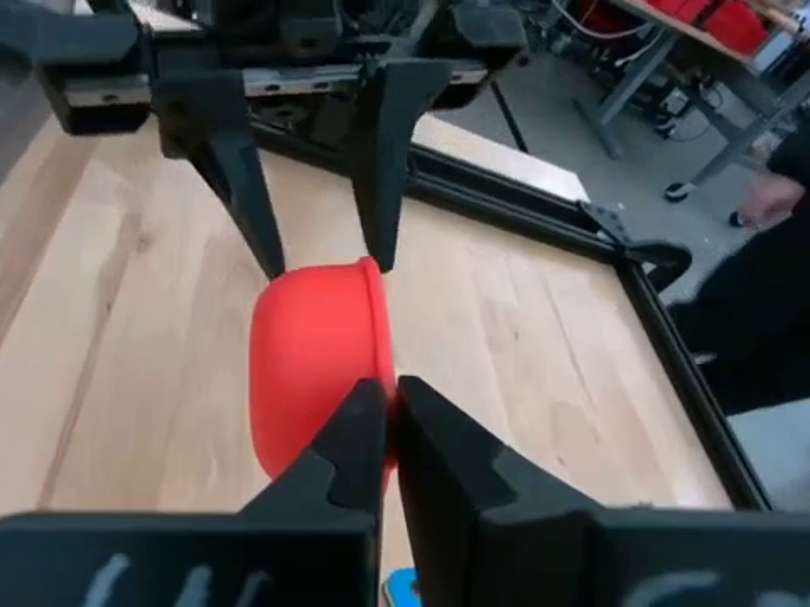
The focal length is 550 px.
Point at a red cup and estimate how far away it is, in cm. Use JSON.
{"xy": [313, 370], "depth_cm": 10.2}
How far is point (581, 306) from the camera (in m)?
0.515
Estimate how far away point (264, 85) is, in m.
0.209
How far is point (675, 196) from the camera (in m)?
3.023
